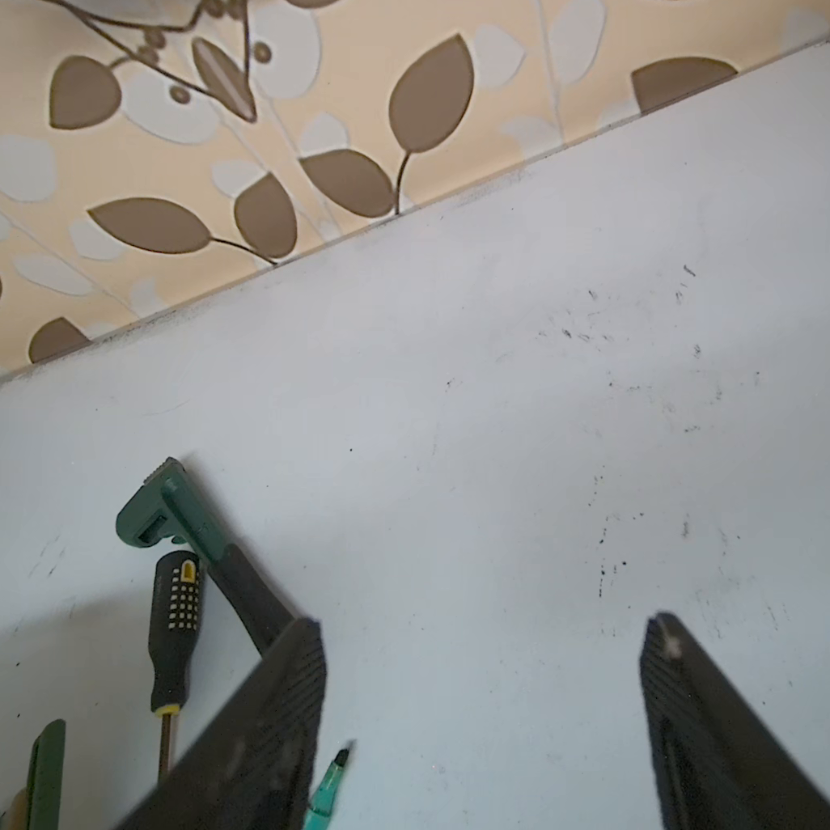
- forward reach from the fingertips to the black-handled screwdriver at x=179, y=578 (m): 0.200
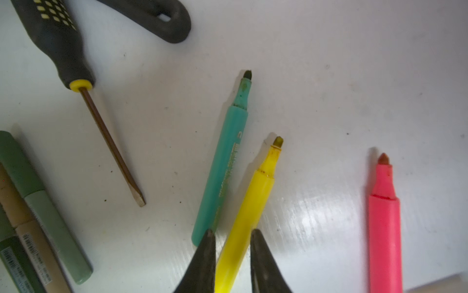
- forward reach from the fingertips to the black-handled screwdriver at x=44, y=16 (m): 0.078
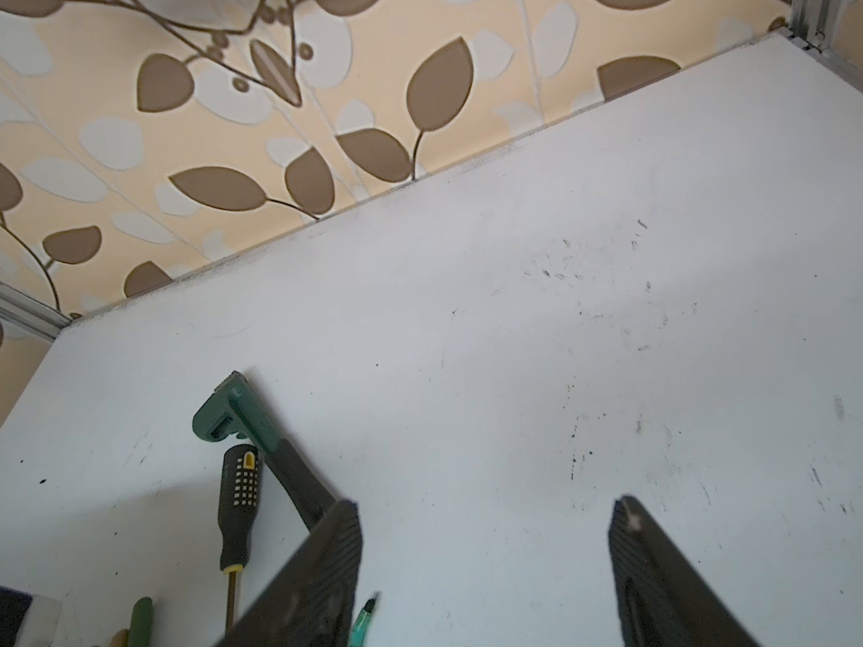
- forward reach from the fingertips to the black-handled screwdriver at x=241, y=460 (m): 0.202
